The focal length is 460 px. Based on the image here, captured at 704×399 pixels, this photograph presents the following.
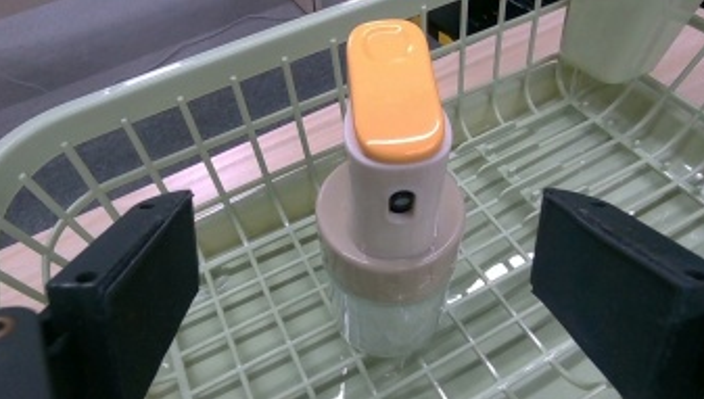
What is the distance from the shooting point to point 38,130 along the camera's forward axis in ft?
0.674

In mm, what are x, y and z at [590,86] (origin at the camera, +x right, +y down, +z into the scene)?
(184, -88, 356)

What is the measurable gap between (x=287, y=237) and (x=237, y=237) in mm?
34

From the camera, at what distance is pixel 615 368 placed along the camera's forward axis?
0.268 ft

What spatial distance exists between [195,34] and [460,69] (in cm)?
161.2

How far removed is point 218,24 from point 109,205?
1.651 m

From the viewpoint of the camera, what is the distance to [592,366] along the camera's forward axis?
267 millimetres

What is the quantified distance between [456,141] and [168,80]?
0.214 m

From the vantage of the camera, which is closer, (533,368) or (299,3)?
(533,368)

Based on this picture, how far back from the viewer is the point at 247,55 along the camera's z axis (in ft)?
0.773

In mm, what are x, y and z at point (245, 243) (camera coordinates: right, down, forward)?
(-71, 29, 298)

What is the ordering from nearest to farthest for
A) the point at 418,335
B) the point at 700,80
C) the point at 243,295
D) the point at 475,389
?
the point at 418,335 → the point at 475,389 → the point at 243,295 → the point at 700,80

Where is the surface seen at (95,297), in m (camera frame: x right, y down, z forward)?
(-0.037, 0.014, 0.063)

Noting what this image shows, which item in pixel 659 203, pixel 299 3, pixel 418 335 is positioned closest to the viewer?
pixel 418 335

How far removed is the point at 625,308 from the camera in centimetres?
7.8

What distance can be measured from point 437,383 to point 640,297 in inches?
7.91

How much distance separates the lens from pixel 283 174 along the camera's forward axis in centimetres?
30.5

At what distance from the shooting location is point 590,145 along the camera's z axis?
1.105 ft

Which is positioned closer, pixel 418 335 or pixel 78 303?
pixel 78 303

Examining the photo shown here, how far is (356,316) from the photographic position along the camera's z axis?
0.210 m

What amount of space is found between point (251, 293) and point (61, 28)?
6.581ft

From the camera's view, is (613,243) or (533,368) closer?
(613,243)

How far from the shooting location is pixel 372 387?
0.250 meters
